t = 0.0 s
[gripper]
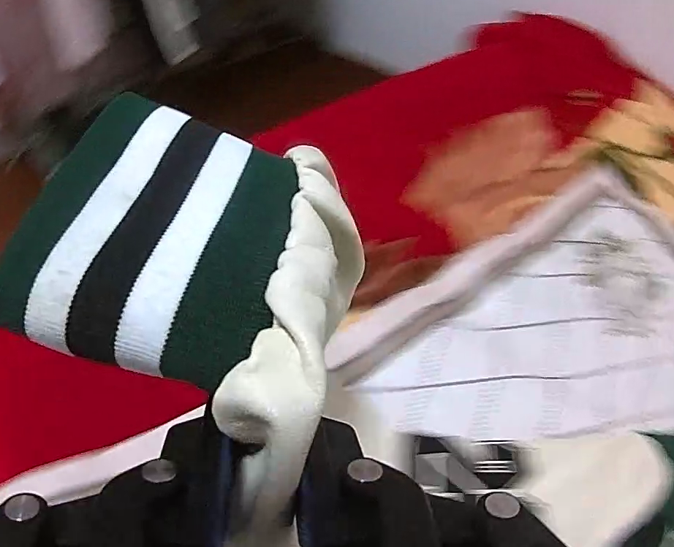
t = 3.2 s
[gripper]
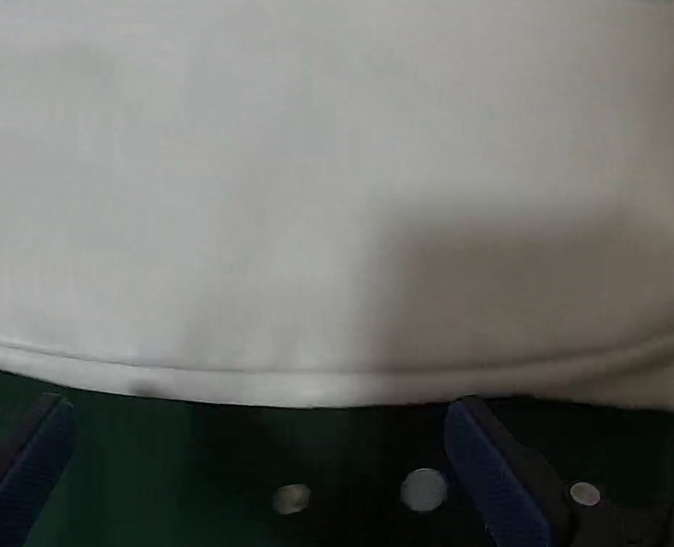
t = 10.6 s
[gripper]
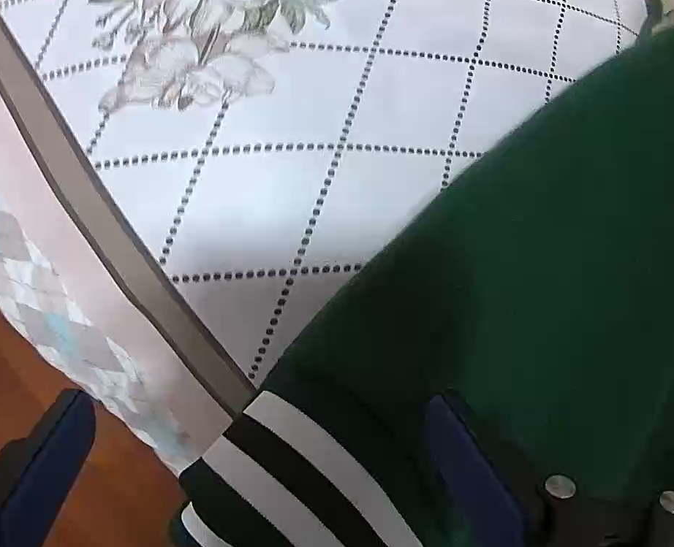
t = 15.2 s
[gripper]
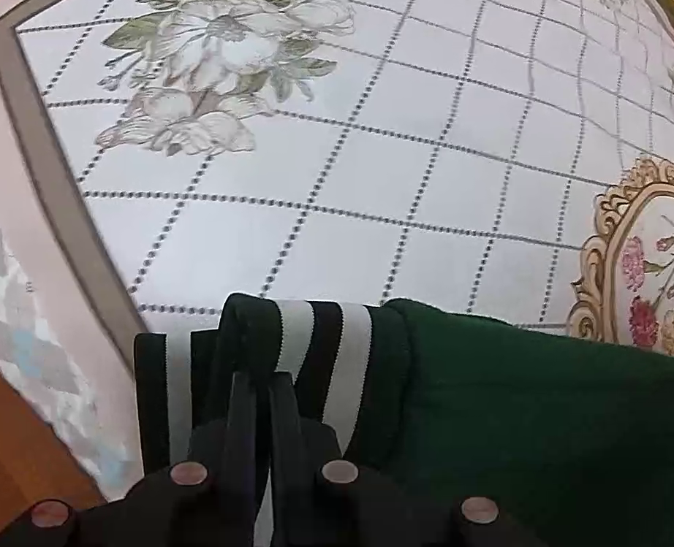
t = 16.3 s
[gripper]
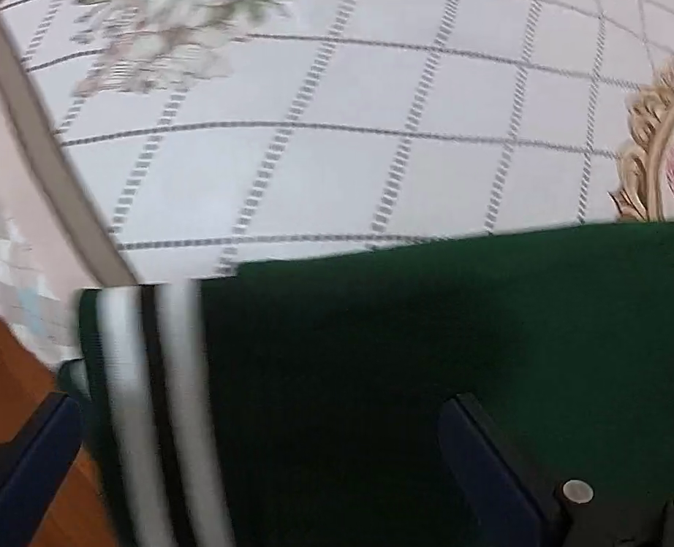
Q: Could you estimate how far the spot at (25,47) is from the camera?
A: 186 millimetres.
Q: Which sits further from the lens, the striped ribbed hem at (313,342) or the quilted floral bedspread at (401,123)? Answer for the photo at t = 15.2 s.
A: The quilted floral bedspread.
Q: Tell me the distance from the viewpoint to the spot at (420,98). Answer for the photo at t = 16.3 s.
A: 218 millimetres.
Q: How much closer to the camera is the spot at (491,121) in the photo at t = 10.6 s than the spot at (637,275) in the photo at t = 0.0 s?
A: 171 millimetres.
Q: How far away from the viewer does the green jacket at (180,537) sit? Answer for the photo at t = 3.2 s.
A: 119 millimetres.
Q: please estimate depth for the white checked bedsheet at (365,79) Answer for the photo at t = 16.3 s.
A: 213 millimetres.
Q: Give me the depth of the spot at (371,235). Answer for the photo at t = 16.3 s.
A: 201 millimetres.
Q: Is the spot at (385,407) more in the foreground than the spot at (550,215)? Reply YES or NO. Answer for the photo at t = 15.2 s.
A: YES.
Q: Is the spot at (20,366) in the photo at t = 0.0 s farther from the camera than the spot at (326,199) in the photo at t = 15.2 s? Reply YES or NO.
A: YES.
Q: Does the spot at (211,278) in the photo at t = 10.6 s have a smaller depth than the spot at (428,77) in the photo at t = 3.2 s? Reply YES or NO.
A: NO.
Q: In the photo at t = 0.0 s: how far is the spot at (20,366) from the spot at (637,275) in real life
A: 606 millimetres.
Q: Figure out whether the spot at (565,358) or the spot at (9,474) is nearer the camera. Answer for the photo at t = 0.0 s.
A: The spot at (9,474).
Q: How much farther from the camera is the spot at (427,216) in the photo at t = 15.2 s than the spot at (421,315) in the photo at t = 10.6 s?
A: 95 millimetres.
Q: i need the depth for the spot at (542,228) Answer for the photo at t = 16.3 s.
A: 213 millimetres.
